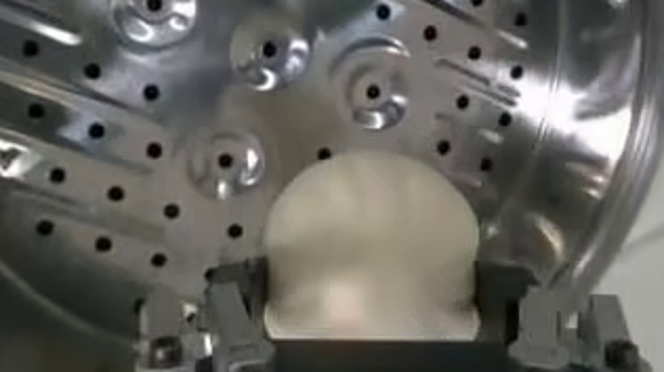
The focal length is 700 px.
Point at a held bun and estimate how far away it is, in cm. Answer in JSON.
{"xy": [364, 249], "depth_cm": 22.9}
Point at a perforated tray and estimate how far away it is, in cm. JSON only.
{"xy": [227, 38], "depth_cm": 29.0}
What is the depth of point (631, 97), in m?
0.274
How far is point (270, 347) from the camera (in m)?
0.155
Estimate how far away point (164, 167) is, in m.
0.296
